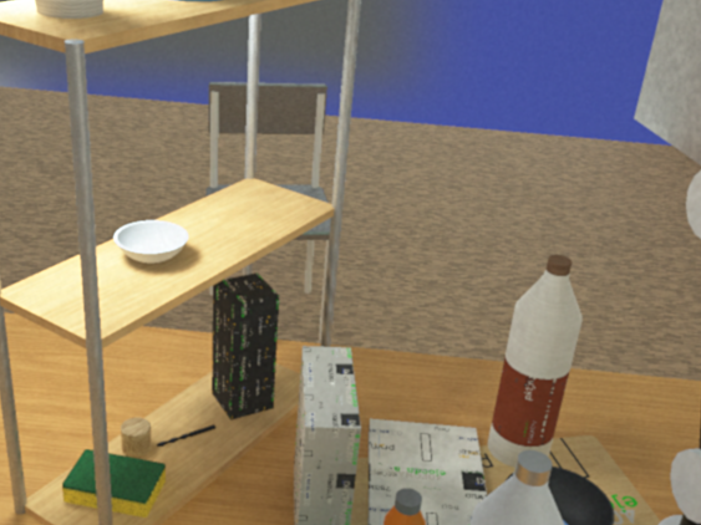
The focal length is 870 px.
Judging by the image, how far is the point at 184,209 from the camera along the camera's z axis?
1.167 m

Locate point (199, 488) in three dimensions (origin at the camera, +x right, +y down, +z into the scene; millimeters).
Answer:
(-198, 297, 1138)

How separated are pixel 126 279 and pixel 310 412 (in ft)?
0.850

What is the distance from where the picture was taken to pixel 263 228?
1.136 metres

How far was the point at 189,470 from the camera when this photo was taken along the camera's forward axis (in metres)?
1.157

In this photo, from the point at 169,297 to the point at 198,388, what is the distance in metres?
0.391

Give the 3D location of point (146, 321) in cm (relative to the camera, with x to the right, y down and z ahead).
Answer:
(-22.0, 6.4, 93.1)

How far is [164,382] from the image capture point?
1.346 m

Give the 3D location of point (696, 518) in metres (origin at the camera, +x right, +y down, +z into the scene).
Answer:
(0.402, 0.297, 1.028)

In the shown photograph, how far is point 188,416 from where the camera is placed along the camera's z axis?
4.130 ft

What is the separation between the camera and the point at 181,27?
0.836 metres

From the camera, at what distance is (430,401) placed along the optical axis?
1364mm

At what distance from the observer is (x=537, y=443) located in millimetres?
1221

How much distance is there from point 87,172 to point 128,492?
1.541 feet

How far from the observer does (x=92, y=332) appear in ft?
2.803

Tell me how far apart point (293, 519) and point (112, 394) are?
0.369 m
